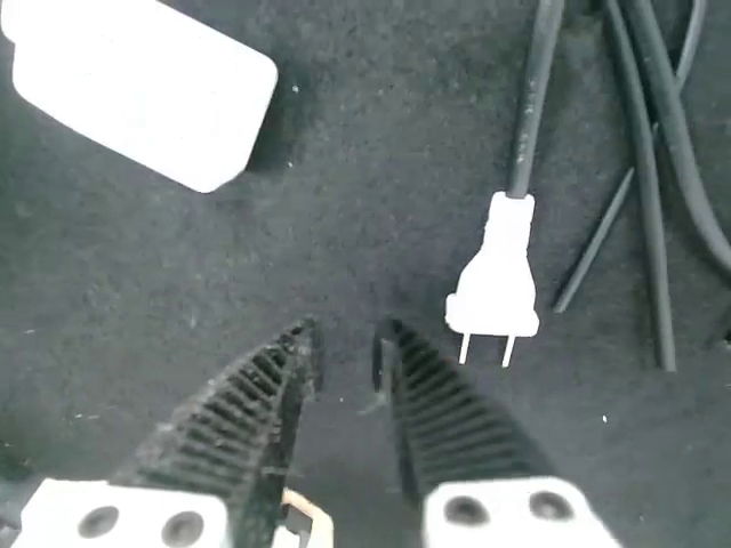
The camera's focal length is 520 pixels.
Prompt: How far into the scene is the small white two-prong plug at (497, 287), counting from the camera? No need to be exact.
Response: ~6 inches

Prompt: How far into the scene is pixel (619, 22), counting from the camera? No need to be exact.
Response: ~5 inches

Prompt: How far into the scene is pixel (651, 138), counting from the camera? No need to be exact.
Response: ~5 inches

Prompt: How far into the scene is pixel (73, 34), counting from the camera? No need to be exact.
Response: ~4 inches

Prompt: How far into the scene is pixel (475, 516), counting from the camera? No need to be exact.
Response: ~3 inches

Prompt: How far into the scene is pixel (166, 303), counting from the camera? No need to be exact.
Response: ~6 inches

